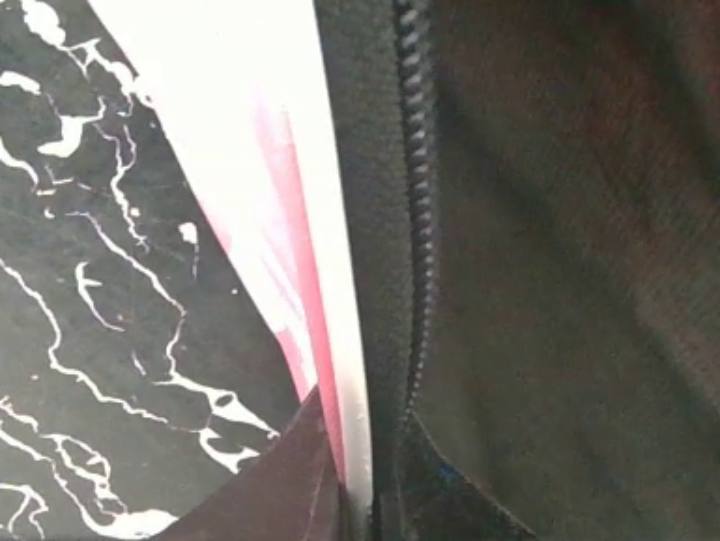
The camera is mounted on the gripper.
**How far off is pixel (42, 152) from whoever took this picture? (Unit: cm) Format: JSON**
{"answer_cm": 25.5}

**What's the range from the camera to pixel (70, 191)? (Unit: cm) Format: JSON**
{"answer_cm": 26.0}

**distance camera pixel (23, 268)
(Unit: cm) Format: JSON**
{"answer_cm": 26.7}

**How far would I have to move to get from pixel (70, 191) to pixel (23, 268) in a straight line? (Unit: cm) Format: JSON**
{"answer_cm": 3.1}

